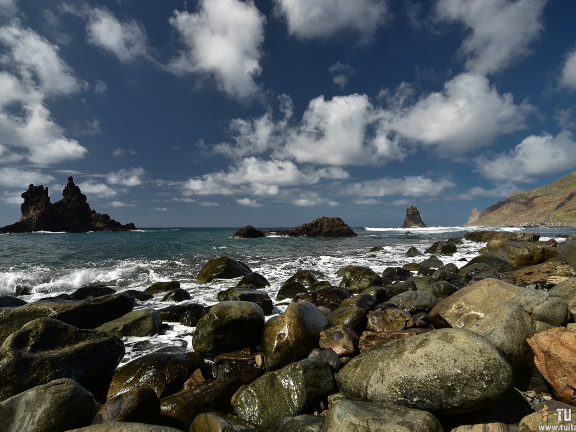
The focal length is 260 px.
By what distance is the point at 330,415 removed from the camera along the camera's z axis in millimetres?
2841

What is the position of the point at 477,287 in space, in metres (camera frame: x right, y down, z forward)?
(4.36, 1.67, 5.95)

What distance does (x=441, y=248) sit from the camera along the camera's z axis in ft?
69.8

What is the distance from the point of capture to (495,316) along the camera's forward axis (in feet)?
13.1

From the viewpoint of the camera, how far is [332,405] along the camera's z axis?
9.54 ft

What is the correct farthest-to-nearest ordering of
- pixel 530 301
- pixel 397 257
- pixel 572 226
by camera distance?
pixel 572 226, pixel 397 257, pixel 530 301

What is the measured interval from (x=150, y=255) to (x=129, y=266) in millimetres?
5046

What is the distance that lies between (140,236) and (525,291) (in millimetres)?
58356

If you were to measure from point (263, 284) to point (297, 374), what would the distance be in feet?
25.9

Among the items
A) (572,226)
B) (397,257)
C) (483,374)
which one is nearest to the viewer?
(483,374)

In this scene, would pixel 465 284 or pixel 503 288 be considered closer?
pixel 503 288

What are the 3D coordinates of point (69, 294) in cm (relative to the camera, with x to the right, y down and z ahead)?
(-902, 330, 1064)

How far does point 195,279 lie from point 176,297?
13.3ft

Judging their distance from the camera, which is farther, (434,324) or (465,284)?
(465,284)

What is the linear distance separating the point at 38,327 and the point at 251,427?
175 inches

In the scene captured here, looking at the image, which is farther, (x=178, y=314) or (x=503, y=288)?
(x=178, y=314)

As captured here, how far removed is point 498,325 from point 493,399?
1.35 meters

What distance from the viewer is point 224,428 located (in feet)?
10.4

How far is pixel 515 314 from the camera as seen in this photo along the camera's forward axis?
394 cm

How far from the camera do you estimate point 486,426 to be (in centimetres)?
293

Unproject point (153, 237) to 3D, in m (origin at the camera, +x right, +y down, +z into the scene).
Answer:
(-24.68, 4.11, 47.07)

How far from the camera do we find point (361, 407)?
2.95 meters

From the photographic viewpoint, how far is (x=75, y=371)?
4.58m
